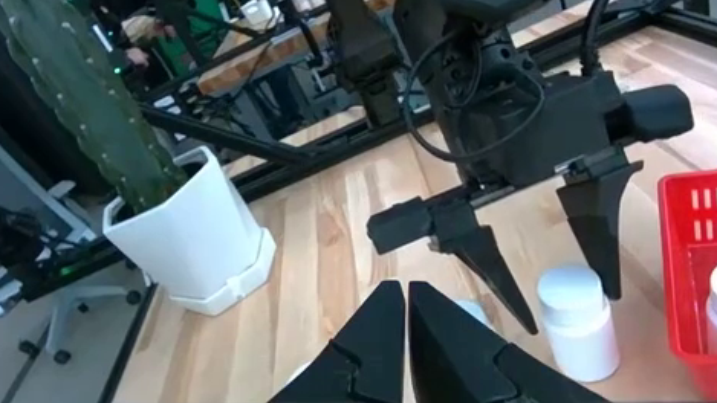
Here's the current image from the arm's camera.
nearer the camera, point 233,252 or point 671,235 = point 671,235
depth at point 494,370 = 0.066 meters
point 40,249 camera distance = 0.787 meters
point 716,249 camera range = 0.338 meters
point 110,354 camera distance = 2.191 meters
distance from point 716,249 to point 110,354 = 2.382 meters
